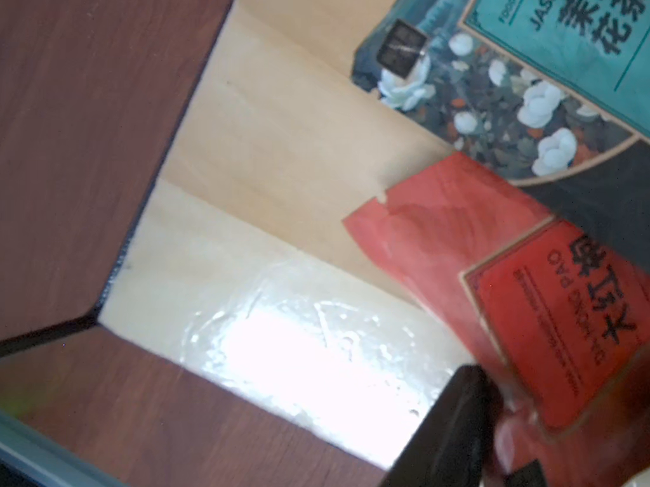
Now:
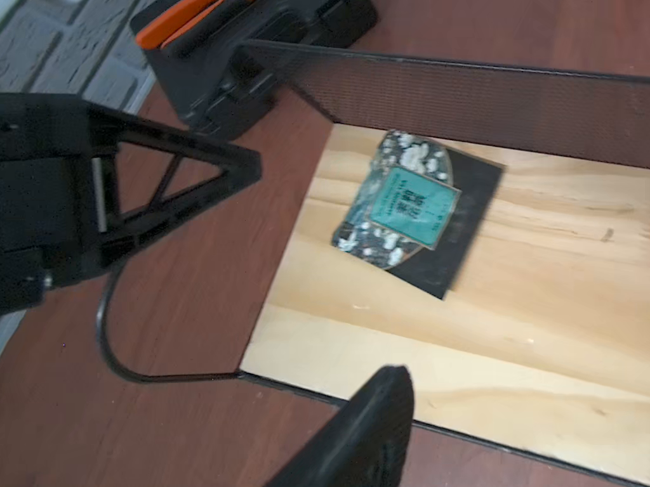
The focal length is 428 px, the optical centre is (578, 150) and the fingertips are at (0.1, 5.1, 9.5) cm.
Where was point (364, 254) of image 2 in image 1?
[454, 129]
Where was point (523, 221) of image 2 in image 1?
out of view
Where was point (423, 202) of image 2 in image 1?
[641, 7]
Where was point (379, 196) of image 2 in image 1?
out of view
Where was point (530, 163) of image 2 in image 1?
out of view
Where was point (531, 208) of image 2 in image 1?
out of view
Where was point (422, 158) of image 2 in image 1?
out of view
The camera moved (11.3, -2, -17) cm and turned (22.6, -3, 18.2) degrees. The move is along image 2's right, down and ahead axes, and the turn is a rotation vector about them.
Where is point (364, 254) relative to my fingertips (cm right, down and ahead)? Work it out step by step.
In image 1: (454, 129)
Lens distortion: small
Corrected for the turn = (454, 129) rotated by (-22.6, 3, -18.2) degrees = (497, 341)
Shift in x = 497 - 364 = 133 px
Pixels from centre = 497 - 578 = -81 px
Depth = (focal length * move right - pixels from centre * move ahead) / shift = (428 * 11.3 - (-81) * (-17)) / 133 = (4836.4 - 1377) / 133 = 3459.4 / 133 = 26.0 cm
Right of the camera: about -13.1 cm
Down from the camera: about 5.9 cm
From the fingertips = (right, down, depth) - fingertips = (-13.1, 5.9, 26.0) - (0.1, 5.1, 9.5) = (-13.2, 0.8, 16.5) cm
If I closed now, would that point be between the fingertips? no
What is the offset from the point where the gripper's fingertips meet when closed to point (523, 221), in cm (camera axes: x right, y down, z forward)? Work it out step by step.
In image 1: out of view, so can't triangulate
Depth: about 26.7 cm
Right of the camera: about -3.5 cm
Down from the camera: about 4.1 cm
From the fingertips = (right, down, depth) - fingertips = (-3.5, 4.1, 26.7) - (0.1, 5.1, 9.5) = (-3.6, -1.0, 17.2) cm
If I closed now, would that point be between the fingertips? no
